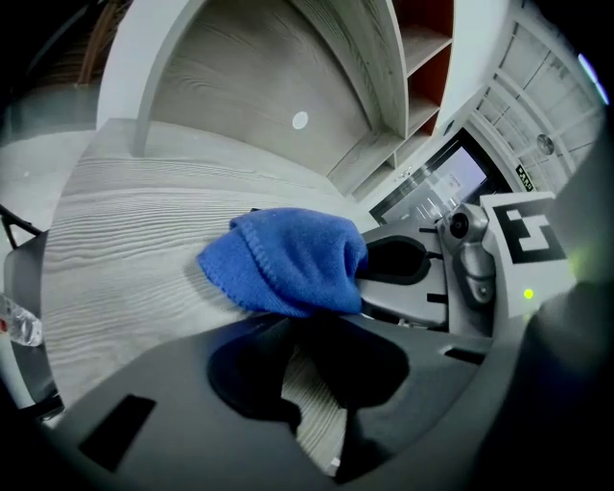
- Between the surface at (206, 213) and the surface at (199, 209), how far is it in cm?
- 0.8 cm
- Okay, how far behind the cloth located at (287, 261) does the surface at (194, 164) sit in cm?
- 6.1 cm
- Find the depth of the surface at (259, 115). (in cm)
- 24.3 cm
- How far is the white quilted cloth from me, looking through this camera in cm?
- Can't see any white quilted cloth
